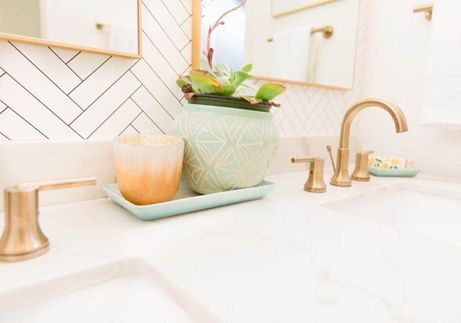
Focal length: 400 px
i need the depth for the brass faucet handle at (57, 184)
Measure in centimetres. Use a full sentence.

Measured from the camera, the brass faucet handle at (57, 184) is 49.7 centimetres away.

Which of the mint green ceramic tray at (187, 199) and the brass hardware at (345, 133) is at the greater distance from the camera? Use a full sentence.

Of the mint green ceramic tray at (187, 199) and the brass hardware at (345, 133), the one sitting further away is the brass hardware.

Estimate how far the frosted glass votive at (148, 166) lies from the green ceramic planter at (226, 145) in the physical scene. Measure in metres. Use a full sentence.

The distance from the green ceramic planter at (226, 145) to the frosted glass votive at (148, 166) is 0.130 metres.

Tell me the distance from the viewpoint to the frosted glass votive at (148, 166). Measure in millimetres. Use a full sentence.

Relative to the camera, the frosted glass votive at (148, 166) sits at a depth of 573 millimetres.

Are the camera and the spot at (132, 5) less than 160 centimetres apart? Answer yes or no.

yes

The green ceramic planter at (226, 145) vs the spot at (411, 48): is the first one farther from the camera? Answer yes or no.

no

